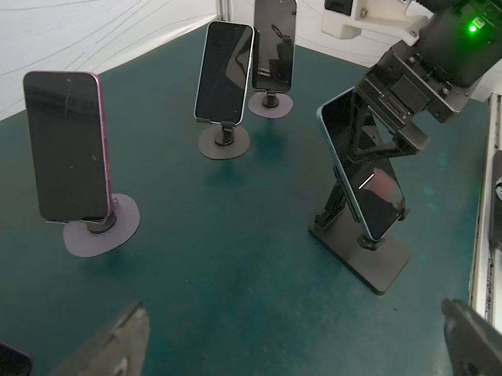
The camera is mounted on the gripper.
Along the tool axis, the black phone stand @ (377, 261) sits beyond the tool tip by 211 mm.
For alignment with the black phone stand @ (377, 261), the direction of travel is right.
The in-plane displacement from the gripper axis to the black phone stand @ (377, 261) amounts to 96 mm right and 196 mm down.
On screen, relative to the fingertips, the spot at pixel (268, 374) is lower.
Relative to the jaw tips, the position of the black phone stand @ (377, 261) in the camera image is higher.
